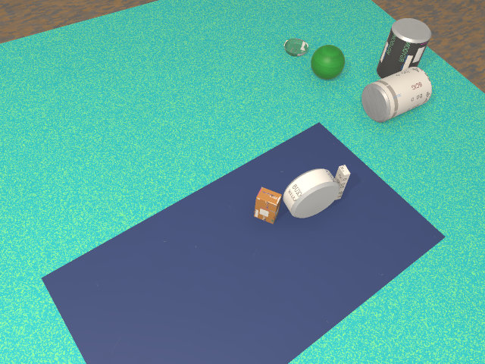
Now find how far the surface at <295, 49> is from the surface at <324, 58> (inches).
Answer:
~5 inches
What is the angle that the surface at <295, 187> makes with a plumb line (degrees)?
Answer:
~44 deg
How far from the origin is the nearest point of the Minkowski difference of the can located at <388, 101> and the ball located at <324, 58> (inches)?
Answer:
~3 inches
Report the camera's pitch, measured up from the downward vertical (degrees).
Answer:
~36 deg
